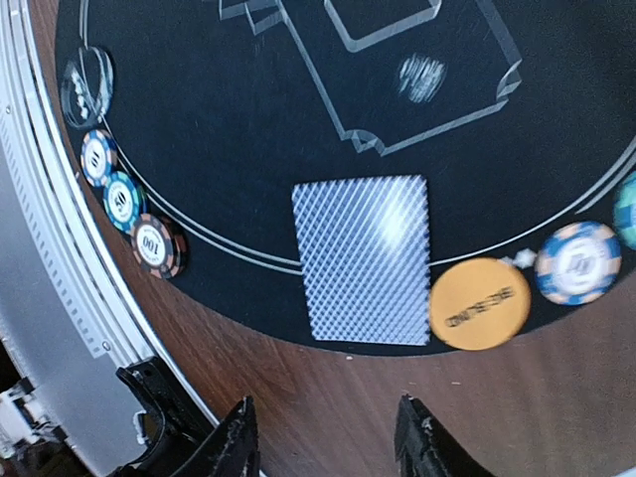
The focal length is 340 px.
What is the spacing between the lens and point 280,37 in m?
0.14

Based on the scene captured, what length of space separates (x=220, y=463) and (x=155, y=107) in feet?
0.62

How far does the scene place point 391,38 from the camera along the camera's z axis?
130 millimetres

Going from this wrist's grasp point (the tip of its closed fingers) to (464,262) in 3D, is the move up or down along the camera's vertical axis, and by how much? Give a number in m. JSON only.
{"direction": "up", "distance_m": 0.042}

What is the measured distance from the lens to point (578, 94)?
11.0 centimetres

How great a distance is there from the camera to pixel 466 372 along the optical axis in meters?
0.16

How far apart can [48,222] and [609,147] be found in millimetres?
412

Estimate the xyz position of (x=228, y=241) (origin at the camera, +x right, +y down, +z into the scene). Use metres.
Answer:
(-0.053, 0.003, 0.184)

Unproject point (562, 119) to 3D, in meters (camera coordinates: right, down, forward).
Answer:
(0.105, -0.051, 0.115)

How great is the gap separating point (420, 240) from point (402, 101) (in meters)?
0.06

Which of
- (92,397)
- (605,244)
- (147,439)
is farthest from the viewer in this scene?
(92,397)

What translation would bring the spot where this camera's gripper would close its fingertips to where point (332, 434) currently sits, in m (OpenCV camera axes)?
(0.005, 0.084, 0.115)

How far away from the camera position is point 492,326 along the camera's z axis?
5.75 inches

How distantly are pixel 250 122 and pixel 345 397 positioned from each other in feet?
0.55

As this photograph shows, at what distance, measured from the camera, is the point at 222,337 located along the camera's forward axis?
0.21 m

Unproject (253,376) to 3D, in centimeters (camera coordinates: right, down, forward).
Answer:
(-4.7, 9.5, 21.2)

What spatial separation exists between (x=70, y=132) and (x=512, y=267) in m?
0.31

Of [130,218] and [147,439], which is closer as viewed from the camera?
[130,218]

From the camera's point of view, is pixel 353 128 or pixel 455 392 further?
pixel 455 392

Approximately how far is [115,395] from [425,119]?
379mm

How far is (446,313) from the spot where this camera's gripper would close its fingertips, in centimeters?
8.5

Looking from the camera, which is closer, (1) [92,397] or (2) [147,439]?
(2) [147,439]

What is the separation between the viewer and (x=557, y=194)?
0.12m

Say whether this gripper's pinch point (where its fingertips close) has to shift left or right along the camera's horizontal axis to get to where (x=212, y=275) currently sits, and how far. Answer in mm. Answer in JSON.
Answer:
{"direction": "left", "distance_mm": 68}

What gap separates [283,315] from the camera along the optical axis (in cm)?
18.6

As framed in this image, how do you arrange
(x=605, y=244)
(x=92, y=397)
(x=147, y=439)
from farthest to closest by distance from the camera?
(x=92, y=397) > (x=147, y=439) > (x=605, y=244)

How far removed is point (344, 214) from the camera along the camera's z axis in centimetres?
15.8
